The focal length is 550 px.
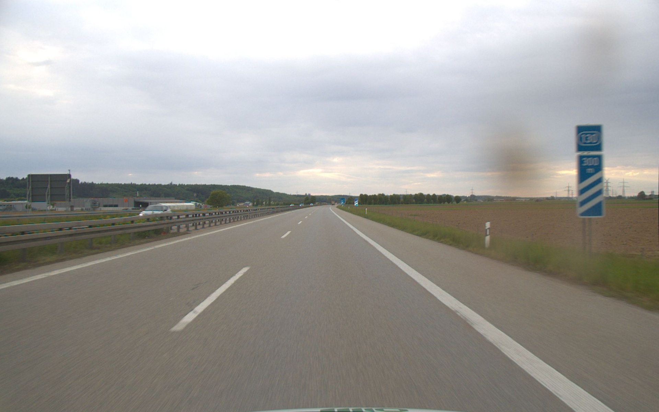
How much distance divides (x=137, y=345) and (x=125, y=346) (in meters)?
0.13

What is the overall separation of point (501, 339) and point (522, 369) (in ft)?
3.74

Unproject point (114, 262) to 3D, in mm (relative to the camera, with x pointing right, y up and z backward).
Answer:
(-5540, -1441, -13921)

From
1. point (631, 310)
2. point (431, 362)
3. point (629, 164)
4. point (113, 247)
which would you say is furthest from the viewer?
point (113, 247)

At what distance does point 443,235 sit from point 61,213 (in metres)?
37.2

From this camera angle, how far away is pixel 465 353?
583 centimetres

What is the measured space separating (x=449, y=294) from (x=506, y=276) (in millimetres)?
3129

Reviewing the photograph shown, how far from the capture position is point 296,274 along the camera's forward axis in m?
12.0

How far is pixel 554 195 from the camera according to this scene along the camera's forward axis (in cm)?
1391

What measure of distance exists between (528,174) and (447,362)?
9753 millimetres

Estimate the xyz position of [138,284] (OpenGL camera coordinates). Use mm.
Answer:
(-3681, -1454, -10368)

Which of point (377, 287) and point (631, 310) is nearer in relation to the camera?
point (631, 310)

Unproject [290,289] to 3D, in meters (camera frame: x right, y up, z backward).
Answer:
(-0.80, -1.50, -9.98)

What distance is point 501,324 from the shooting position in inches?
282

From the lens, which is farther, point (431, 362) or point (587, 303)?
point (587, 303)

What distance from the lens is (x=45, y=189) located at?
50721 millimetres

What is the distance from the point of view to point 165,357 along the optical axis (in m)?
5.51

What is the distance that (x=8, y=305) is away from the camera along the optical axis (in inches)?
322

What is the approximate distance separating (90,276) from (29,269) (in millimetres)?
2004

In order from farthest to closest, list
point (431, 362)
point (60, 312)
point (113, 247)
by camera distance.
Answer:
1. point (113, 247)
2. point (60, 312)
3. point (431, 362)

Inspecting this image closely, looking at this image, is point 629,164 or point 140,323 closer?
point 140,323

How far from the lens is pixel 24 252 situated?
14.3 metres

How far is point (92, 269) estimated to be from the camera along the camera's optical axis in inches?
494
